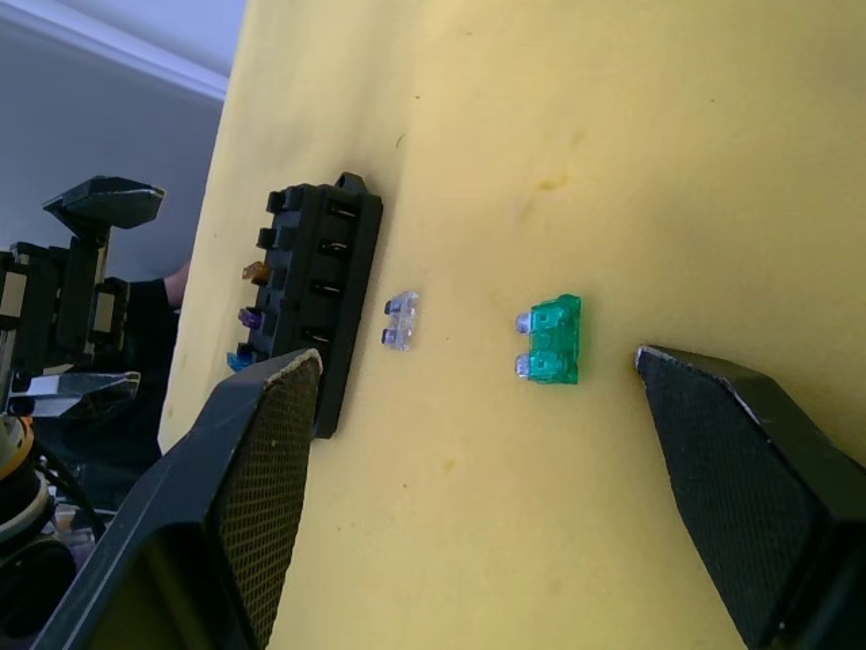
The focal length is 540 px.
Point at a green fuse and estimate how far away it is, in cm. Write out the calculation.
Pixel: (551, 325)
Opposite edges: (546, 382), (549, 301)
Apparent size = √((549 - 546)² + (382 - 301)²) = 81 px
True size ≈ 1.7 cm
Depth = focal length · true size / apparent size = 540 · 1.7 / 81 = 11.3 cm
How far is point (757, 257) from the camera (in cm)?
8.5
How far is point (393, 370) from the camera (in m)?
0.173
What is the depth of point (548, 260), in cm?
12.2
